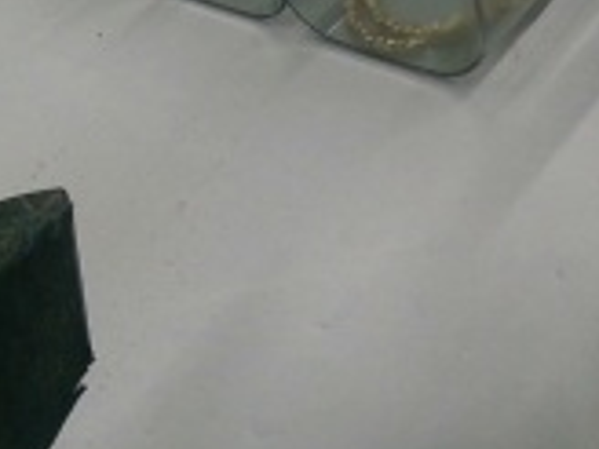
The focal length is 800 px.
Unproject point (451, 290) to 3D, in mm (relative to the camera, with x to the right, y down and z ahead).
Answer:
(29, 13, 149)

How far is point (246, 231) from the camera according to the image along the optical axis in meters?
0.17

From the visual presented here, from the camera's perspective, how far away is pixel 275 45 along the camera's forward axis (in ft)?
0.70

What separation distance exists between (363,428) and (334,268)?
36 millimetres

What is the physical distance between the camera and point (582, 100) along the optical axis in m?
0.17

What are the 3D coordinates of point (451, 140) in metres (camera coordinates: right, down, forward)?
(0.033, -0.018, 0.173)

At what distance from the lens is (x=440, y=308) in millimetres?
147

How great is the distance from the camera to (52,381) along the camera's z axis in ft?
0.32

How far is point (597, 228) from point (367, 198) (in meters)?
0.05

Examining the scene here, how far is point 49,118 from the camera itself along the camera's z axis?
221 mm

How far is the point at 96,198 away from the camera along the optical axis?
195mm

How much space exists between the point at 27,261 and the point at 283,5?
139 mm

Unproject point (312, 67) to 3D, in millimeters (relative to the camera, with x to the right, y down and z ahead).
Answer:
(4, -39, 202)

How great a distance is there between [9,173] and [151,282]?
2.53 inches

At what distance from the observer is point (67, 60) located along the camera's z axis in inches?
9.35

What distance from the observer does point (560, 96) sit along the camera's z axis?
6.73 inches

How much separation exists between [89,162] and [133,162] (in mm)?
13
